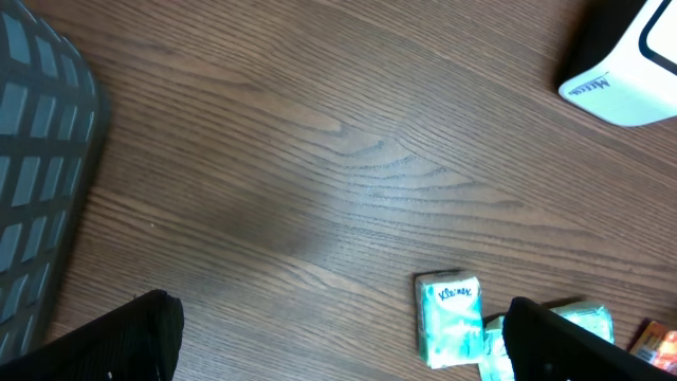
What lateral and vertical jog brings the TCP onto the line toward the grey basket at pixel [53, 100]?
(A) right 0.15 m, up 0.04 m
(B) left 0.15 m, up 0.04 m
(C) right 0.15 m, down 0.04 m
(D) left 0.15 m, down 0.04 m

B

In gripper-forward terms, how far away is the grey basket at pixel [53, 100] from the tips?
(A) 0.21 m
(B) 0.11 m

B

Give the along-axis distance from the fingertip plane to the mint-green packet at pixel [447, 290].
(A) 0.15 m
(B) 0.07 m

A

does the tool need to go right to center on the mint-green packet at pixel [447, 290]
(A) Yes
(B) No

A

